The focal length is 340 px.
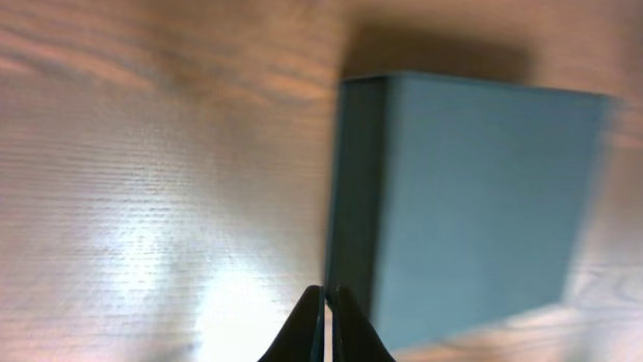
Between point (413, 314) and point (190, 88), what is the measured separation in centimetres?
22.3

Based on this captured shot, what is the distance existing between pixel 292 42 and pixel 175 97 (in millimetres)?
94

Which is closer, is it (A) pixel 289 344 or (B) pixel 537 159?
(A) pixel 289 344

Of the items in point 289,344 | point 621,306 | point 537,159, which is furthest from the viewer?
point 621,306

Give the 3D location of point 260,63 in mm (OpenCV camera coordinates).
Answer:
(-45, -86, 249)

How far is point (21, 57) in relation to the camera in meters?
0.199

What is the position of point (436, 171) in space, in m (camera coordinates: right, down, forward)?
(0.076, -0.007, 0.222)

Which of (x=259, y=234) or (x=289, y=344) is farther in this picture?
(x=259, y=234)

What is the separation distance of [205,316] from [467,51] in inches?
12.96

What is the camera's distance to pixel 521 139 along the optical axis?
9.71 inches

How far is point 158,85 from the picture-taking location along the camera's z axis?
0.228 m

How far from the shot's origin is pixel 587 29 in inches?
14.46

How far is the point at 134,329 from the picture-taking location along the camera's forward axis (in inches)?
9.89

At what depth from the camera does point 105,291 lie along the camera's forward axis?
0.785 feet

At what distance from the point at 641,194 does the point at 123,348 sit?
653 mm

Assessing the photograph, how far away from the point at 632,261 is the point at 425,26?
50.0 cm

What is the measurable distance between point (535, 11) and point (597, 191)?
253 millimetres

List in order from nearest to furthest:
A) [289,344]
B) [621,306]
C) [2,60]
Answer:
[289,344], [2,60], [621,306]

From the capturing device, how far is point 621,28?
0.388m

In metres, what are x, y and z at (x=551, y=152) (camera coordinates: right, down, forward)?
(0.181, -0.023, 0.261)

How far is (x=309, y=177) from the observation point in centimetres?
27.9

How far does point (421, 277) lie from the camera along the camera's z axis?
0.234 meters

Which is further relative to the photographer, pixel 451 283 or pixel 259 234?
pixel 259 234
